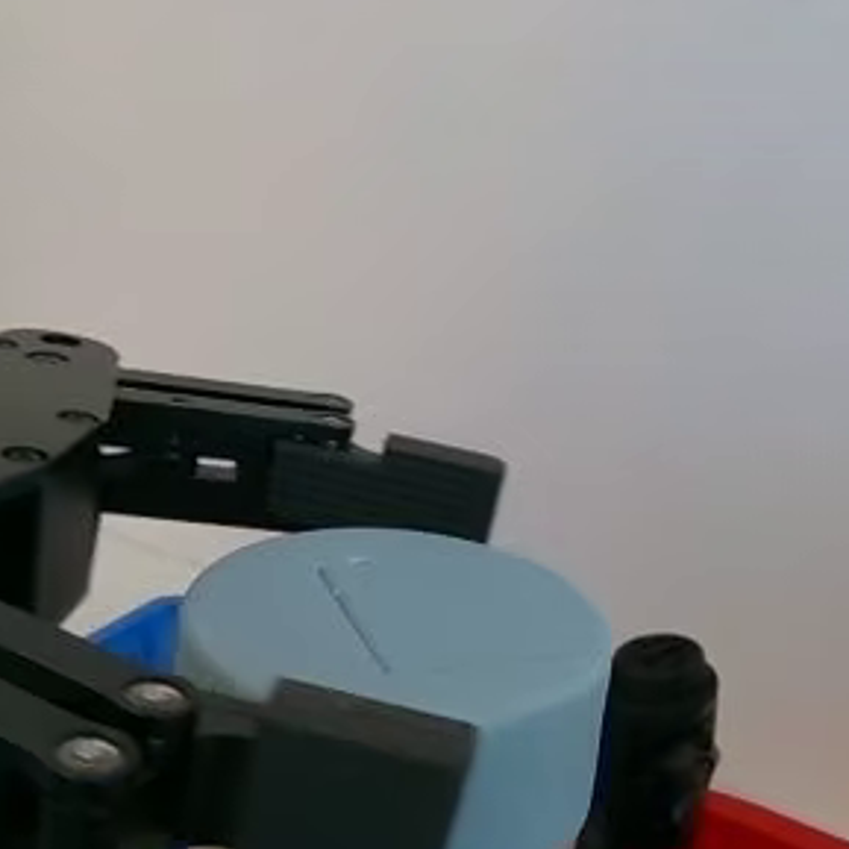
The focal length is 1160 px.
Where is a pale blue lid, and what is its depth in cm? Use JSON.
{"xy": [430, 624], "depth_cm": 12.1}
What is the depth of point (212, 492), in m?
0.178
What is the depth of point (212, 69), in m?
0.593
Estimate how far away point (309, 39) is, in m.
0.550
